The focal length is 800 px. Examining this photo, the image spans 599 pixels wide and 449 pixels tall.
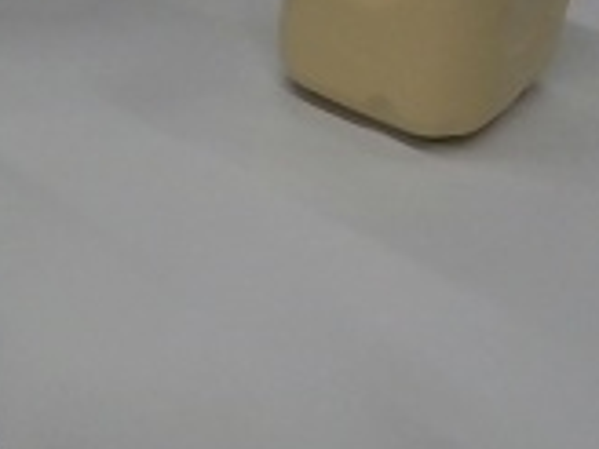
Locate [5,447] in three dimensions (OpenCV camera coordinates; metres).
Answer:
(-0.069, 0.052, 0.177)

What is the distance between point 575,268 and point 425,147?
0.227 ft

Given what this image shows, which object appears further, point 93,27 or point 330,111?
point 93,27

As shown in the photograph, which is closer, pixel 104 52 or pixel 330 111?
pixel 330 111

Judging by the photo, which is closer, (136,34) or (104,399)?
(104,399)

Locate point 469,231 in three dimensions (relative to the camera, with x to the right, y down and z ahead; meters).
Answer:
(0.051, 0.003, 0.247)

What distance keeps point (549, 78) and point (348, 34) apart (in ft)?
0.32

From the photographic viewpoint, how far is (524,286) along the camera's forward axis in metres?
0.23

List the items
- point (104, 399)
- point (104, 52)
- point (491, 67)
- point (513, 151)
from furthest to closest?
1. point (104, 52)
2. point (513, 151)
3. point (491, 67)
4. point (104, 399)

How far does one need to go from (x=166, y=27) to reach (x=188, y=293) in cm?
16.0

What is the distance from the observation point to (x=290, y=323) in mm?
213

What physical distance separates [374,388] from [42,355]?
8.5 centimetres

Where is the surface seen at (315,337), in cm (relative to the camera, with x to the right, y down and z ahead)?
(0.4, 3.0, 21.0)

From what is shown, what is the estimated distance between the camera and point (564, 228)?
0.25 meters

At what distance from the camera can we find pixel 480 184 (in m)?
0.27

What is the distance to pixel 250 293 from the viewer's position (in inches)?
8.68

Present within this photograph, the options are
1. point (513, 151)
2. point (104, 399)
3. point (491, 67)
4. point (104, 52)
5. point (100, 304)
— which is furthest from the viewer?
point (104, 52)

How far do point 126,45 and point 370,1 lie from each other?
0.12 meters

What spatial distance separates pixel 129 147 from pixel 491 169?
0.12 meters

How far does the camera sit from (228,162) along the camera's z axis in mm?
269

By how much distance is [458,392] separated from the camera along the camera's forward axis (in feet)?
0.65

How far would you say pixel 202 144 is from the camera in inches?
10.84

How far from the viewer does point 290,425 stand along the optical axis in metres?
0.19
